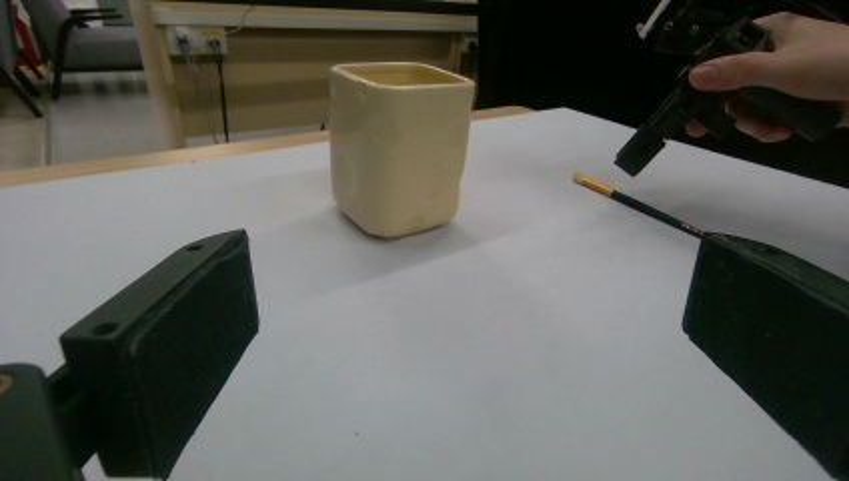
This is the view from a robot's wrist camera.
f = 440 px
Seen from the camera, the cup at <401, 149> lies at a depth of 0.283 m.
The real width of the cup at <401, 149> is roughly 0.099 m.
